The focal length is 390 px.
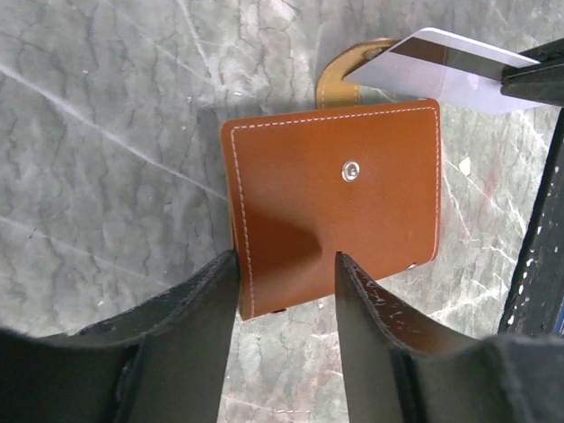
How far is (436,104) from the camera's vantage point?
17.1cm

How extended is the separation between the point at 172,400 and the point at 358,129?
119 millimetres

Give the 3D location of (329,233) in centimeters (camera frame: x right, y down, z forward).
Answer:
(2.0, 0.9, 16.1)

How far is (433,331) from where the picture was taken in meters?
0.075

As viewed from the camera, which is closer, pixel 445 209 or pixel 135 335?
pixel 135 335

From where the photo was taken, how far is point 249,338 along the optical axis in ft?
0.564

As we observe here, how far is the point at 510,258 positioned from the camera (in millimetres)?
242

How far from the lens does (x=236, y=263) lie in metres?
0.140

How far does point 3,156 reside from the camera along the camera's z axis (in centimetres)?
12.1

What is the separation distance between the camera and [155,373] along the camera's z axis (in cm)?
6.5

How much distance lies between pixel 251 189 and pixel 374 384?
8.8 cm

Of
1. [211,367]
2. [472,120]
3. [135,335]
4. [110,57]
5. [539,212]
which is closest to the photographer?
[135,335]

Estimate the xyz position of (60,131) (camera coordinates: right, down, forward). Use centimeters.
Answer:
(-7.0, -2.5, 12.6)

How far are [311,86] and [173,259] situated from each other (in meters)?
0.088

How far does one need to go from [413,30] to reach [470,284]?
150mm

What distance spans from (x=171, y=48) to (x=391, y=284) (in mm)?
150

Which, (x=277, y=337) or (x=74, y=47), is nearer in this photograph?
(x=74, y=47)

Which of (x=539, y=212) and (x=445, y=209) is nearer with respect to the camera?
(x=445, y=209)

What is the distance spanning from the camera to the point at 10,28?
11.5 cm

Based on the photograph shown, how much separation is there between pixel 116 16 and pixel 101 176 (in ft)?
0.168

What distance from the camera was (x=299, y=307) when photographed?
0.180m

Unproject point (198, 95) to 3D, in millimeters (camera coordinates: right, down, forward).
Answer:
(-30, -41, 141)

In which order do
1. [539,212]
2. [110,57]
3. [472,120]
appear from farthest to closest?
1. [539,212]
2. [472,120]
3. [110,57]
